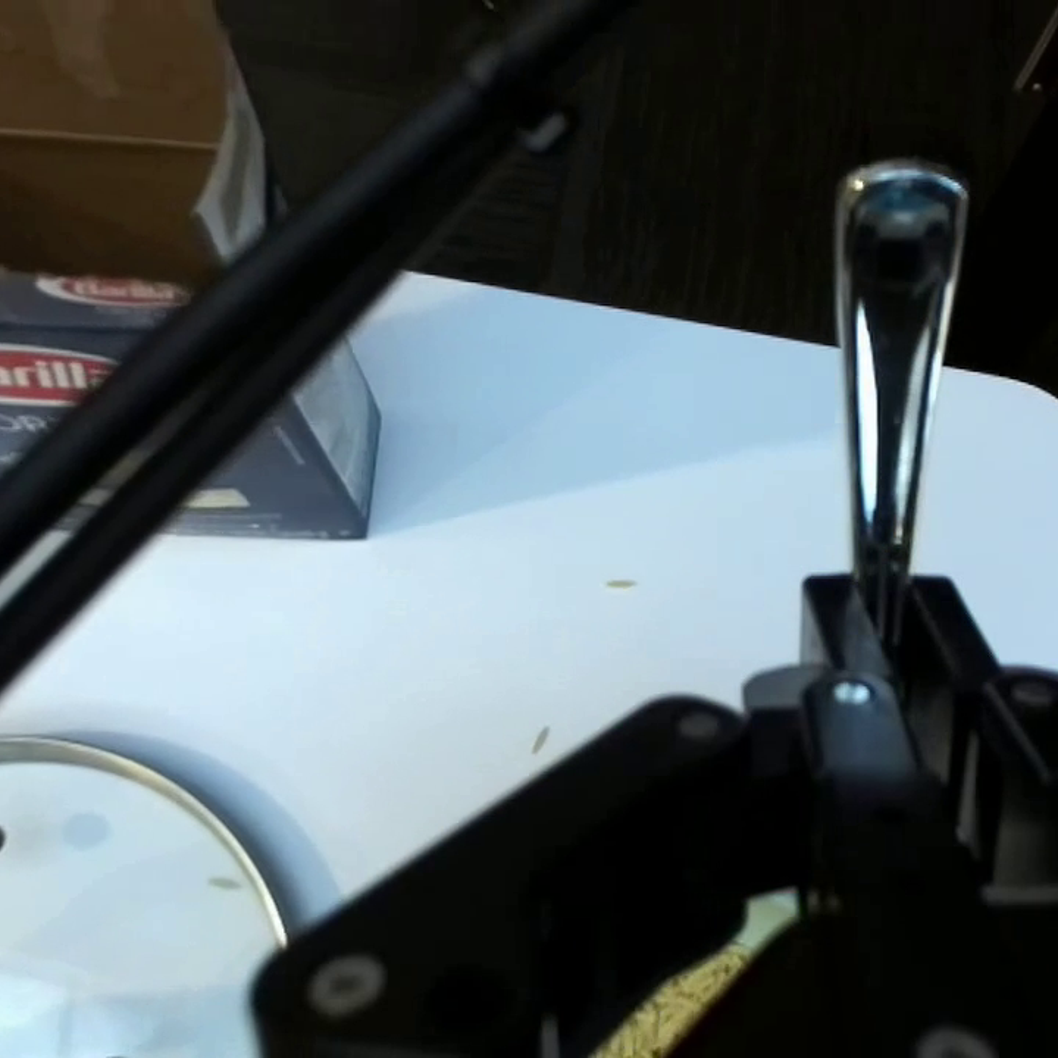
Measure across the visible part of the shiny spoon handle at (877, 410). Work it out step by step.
True size ≈ 6.2 cm
Opposite edges: (857, 586), (907, 161)
Size in pixels = √((907 − 857)² + (586 − 161)²) = 428 px
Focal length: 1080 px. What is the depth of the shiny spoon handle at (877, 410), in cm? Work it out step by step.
Distance from the camera = focal length × true size / size in pixels = 1080 × 6.2 / 428 = 15.6 cm
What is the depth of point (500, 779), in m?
0.308
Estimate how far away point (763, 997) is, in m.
0.086
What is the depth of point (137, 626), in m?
0.313
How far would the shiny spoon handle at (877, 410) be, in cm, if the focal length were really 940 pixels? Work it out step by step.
Distance from the camera = focal length × true size / size in pixels = 940 × 6.2 / 428 = 13.6 cm
